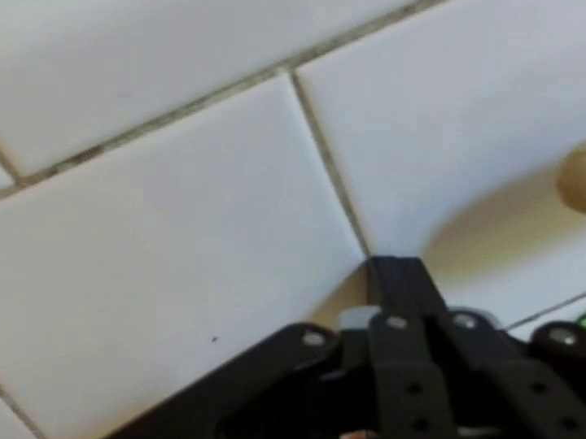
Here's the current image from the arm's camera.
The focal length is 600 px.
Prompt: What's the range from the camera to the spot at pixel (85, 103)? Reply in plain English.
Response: The z-distance from the camera to the spot at pixel (85, 103) is 13.7 centimetres.

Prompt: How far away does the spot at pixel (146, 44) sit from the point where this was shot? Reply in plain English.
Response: From the lens, the spot at pixel (146, 44) is about 13.3 centimetres away.

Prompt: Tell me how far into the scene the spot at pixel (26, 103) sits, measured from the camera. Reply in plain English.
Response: The range from the camera to the spot at pixel (26, 103) is 13.5 centimetres.

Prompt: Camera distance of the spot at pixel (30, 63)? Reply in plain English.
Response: In this image, the depth of the spot at pixel (30, 63) is roughly 13.1 centimetres.

